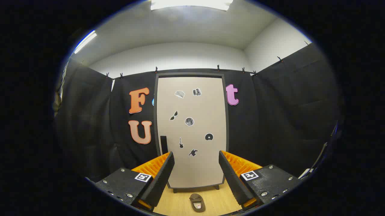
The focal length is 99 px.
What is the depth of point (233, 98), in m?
1.07
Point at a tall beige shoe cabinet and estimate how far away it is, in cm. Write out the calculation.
Pixel: (192, 129)
Edges: (156, 131), (227, 130)
Apparent size = sqrt((227 - 156)^2 + (131 - 130)^2) = 71 px
Real size ≈ 33.4 cm
Distance = focal length * real size / apparent size = 99 * 33.4 / 71 = 46.6 cm
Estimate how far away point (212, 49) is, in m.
1.45
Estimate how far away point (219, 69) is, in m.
1.09
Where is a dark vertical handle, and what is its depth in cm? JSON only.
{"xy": [163, 144], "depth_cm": 40.7}
